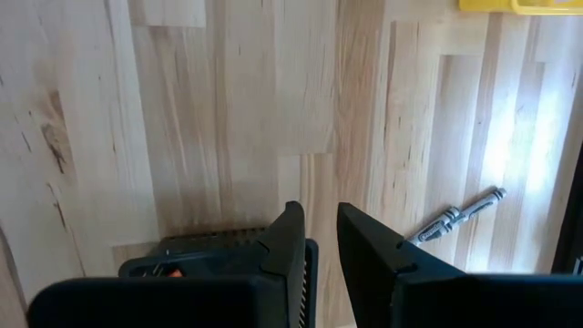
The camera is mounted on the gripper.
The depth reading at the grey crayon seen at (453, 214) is 274 millimeters.
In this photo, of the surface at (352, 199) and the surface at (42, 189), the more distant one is the surface at (352, 199).
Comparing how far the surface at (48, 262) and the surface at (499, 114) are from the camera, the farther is the surface at (499, 114).
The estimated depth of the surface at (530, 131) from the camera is 282 millimeters.
